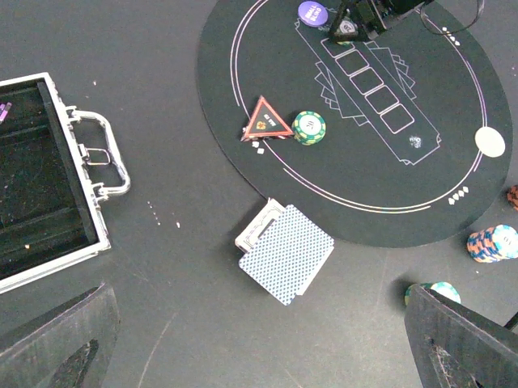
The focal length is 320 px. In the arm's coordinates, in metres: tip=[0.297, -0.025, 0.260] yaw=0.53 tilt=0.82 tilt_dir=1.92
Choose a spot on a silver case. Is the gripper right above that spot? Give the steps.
Silver case: at (32, 186)
Going straight down, the gripper lands at: (218, 311)
Error right in the image ≈ -0.198 m
Error up in the image ≈ 0.119 m
Image right, in the arm's axes = (cos(yaw), sin(yaw)) = (cos(0.53), sin(0.53)) = (0.863, 0.506)
Image up, in the arm's axes = (-sin(yaw), cos(yaw)) = (-0.506, 0.863)
Move = error right × image right + error up × image up = -0.198 × (0.863, 0.506) + 0.119 × (-0.506, 0.863) = (-0.231, 0.003) m
Goal = tip + move = (0.297, -0.025) + (-0.231, 0.003) = (0.066, -0.022) m
Length of the move = √((-0.231)² + 0.003²) = 0.231 m
Lined up (within 0.02 m)? 0.231 ≥ 0.02, so no
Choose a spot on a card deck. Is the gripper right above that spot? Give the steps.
Card deck: at (287, 252)
Going straight down, the gripper lands at: (218, 311)
Error right in the image ≈ 0.065 m
Error up in the image ≈ 0.058 m
Image right, in the arm's axes = (cos(yaw), sin(yaw)) = (cos(0.53), sin(0.53)) = (0.863, 0.506)
Image up, in the arm's axes = (-sin(yaw), cos(yaw)) = (-0.506, 0.863)
Move = error right × image right + error up × image up = 0.065 × (0.863, 0.506) + 0.058 × (-0.506, 0.863) = (0.027, 0.083) m
Goal = tip + move = (0.297, -0.025) + (0.027, 0.083) = (0.324, 0.058) m
Length of the move = √(0.027² + 0.083²) = 0.087 m
Lined up (within 0.02 m)? 0.087 ≥ 0.02, so no
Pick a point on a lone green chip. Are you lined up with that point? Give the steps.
Lone green chip: at (309, 127)
Going straight down, the gripper lands at: (218, 311)
Error right in the image ≈ 0.100 m
Error up in the image ≈ 0.218 m
Image right, in the arm's axes = (cos(yaw), sin(yaw)) = (cos(0.53), sin(0.53)) = (0.863, 0.506)
Image up, in the arm's axes = (-sin(yaw), cos(yaw)) = (-0.506, 0.863)
Move = error right × image right + error up × image up = 0.100 × (0.863, 0.506) + 0.218 × (-0.506, 0.863) = (-0.024, 0.239) m
Goal = tip + move = (0.297, -0.025) + (-0.024, 0.239) = (0.273, 0.214) m
Length of the move = √((-0.024)² + 0.239²) = 0.240 m
Lined up (within 0.02 m)? 0.240 ≥ 0.02, so no
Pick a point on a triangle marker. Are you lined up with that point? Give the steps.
Triangle marker: at (267, 121)
Going straight down, the gripper lands at: (218, 311)
Error right in the image ≈ 0.048 m
Error up in the image ≈ 0.224 m
Image right, in the arm's axes = (cos(yaw), sin(yaw)) = (cos(0.53), sin(0.53)) = (0.863, 0.506)
Image up, in the arm's axes = (-sin(yaw), cos(yaw)) = (-0.506, 0.863)
Move = error right × image right + error up × image up = 0.048 × (0.863, 0.506) + 0.224 × (-0.506, 0.863) = (-0.072, 0.218) m
Goal = tip + move = (0.297, -0.025) + (-0.072, 0.218) = (0.225, 0.193) m
Length of the move = √((-0.072)² + 0.218²) = 0.230 m
Lined up (within 0.02 m)? 0.230 ≥ 0.02, so no
